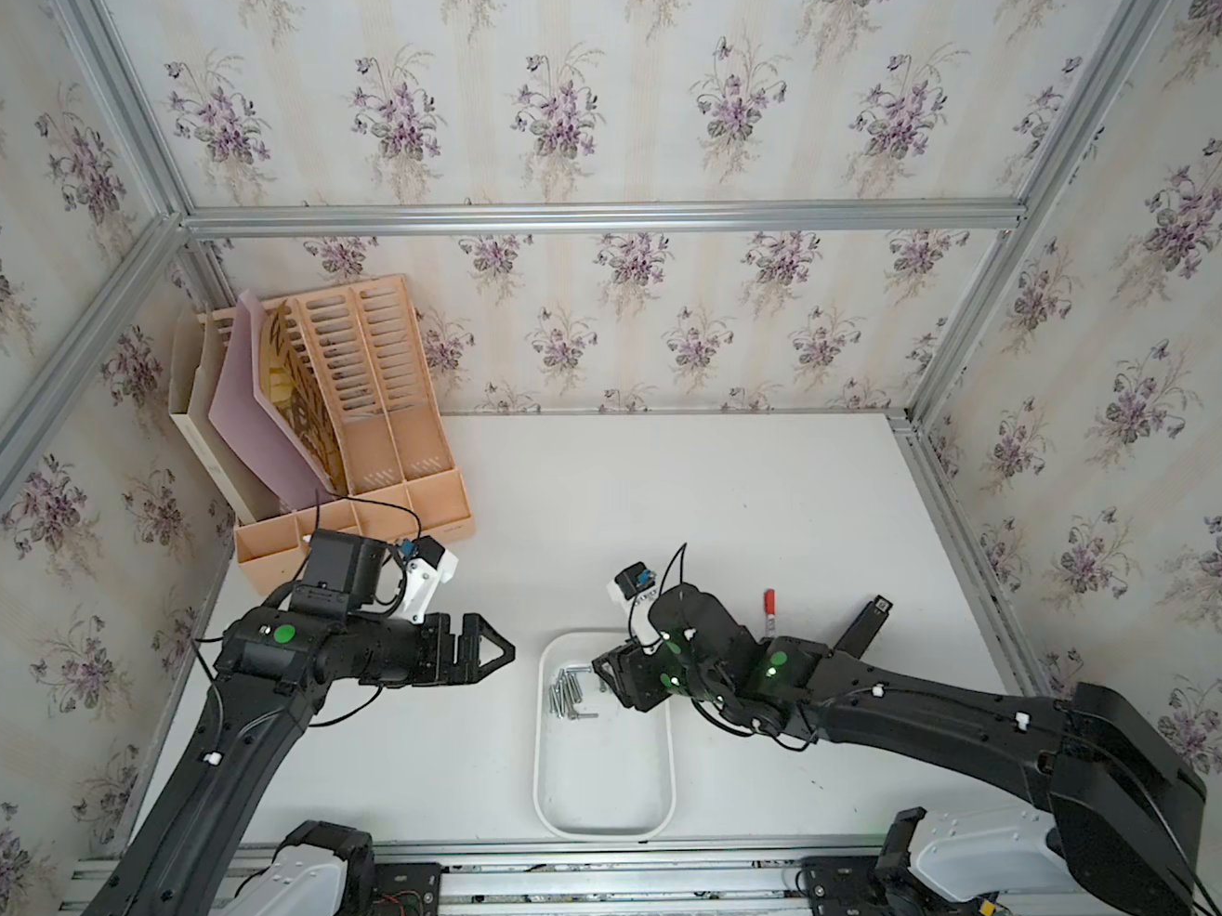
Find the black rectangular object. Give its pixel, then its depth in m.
(865, 625), 0.975 m
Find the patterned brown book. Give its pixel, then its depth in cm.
(292, 387), 99.4 cm
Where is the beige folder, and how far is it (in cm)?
(194, 379), 84.2 cm
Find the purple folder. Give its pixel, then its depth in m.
(256, 439), 0.849 m
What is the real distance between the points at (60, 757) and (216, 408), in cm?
42.6
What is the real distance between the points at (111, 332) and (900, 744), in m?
0.916
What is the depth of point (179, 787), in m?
0.438
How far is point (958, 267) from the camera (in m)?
1.049
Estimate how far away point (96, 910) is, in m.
0.392
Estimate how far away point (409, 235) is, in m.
1.024
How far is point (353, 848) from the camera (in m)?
0.650
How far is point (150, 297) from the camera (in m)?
0.860
